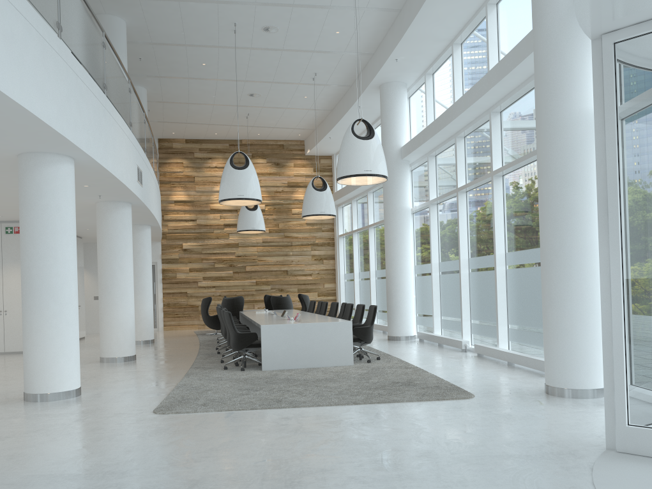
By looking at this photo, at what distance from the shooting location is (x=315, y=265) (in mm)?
20607

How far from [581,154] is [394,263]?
7.39 m

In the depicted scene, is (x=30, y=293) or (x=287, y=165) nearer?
(x=30, y=293)

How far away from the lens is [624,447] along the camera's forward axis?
408 centimetres

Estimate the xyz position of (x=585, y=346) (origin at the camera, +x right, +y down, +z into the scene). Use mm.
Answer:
(2832, 1116, 6107)

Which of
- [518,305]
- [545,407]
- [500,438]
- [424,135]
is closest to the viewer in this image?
[500,438]

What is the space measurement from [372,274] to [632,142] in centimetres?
1333

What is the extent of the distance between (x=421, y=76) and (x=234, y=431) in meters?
10.4

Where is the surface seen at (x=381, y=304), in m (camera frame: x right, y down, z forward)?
(1.67, 1.79, 16.90)

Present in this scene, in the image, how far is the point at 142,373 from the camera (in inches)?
361

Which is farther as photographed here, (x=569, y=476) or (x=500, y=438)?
(x=500, y=438)

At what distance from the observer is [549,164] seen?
21.1 feet

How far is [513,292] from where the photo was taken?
9.35 metres

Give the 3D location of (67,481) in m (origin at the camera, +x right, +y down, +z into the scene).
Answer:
(-1.81, 1.66, 3.86)

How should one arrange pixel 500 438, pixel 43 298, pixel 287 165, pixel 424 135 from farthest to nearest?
1. pixel 287 165
2. pixel 424 135
3. pixel 43 298
4. pixel 500 438

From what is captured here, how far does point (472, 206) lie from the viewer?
36.3ft

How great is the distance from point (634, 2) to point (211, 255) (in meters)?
17.4

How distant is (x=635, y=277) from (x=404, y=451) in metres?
2.15

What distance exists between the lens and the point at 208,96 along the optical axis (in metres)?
16.0

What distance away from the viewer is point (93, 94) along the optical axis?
773cm

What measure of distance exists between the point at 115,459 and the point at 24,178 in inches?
169

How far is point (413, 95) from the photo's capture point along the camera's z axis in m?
14.4
